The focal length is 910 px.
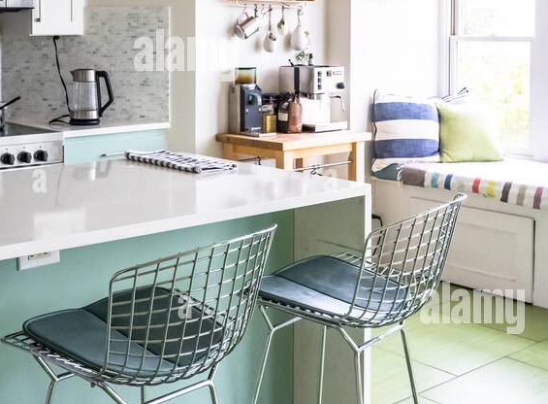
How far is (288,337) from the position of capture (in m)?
3.12

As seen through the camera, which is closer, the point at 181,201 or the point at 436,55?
the point at 181,201

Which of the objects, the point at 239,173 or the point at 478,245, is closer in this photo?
the point at 239,173

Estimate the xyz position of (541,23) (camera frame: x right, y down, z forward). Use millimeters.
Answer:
(1542, -1035, 5373)

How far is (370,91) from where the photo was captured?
5.44 meters

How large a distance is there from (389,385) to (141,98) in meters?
1.92

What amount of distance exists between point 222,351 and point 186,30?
2.71m

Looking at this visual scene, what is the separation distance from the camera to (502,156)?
18.0 ft

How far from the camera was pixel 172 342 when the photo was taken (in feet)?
7.12

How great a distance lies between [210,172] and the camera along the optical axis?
2994 millimetres

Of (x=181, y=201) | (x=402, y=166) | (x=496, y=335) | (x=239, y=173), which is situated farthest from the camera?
(x=402, y=166)

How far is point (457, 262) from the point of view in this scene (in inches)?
202

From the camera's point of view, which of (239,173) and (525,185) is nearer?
(239,173)

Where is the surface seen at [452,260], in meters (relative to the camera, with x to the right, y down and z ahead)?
(0.96, 0.31, 5.14)

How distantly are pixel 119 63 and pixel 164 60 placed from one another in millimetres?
245

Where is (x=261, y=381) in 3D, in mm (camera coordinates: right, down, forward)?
(-45, 567, 3012)

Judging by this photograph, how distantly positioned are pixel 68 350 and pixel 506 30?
4.20m

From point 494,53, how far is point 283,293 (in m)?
3.50

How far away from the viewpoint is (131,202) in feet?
8.22

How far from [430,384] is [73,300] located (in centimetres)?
178

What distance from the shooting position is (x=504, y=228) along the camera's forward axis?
4882 mm

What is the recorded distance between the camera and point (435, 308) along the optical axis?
4917mm

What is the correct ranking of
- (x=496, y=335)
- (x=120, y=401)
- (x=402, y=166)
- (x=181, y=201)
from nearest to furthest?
(x=120, y=401), (x=181, y=201), (x=496, y=335), (x=402, y=166)
